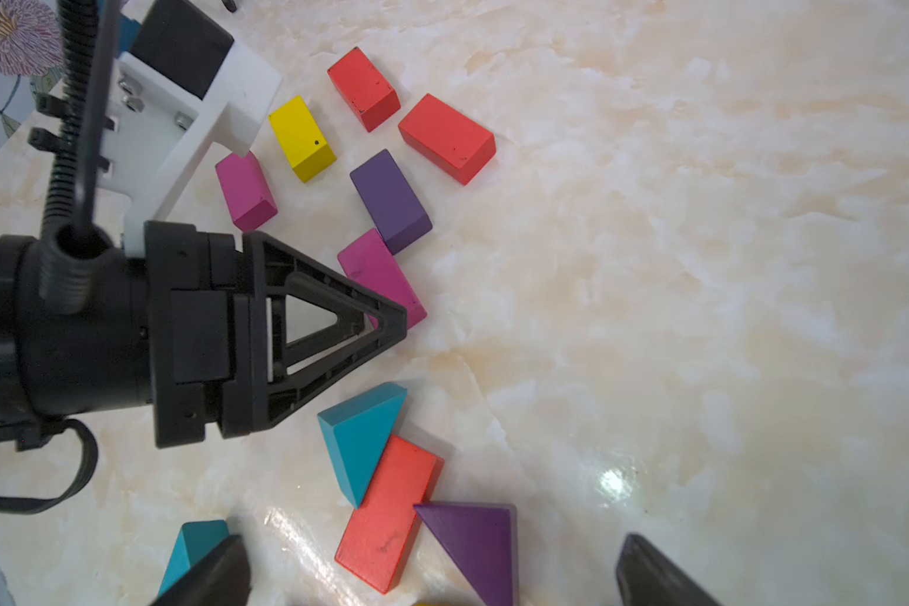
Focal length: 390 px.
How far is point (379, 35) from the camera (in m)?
0.32
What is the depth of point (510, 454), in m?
0.19
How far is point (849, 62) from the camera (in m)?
0.20
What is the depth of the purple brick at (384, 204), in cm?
23.1
